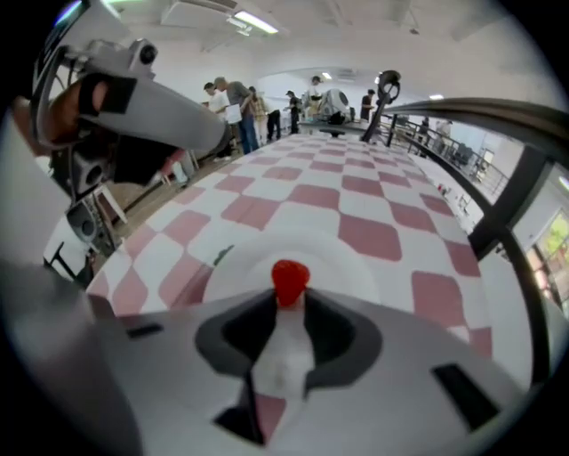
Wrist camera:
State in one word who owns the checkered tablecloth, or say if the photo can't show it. Unknown
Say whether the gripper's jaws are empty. No, they're not empty.
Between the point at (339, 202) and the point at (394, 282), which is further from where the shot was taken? the point at (339, 202)
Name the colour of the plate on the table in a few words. It is white.
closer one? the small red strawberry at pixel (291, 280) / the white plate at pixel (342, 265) the small red strawberry
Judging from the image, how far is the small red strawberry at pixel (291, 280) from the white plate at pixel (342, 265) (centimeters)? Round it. 6 cm
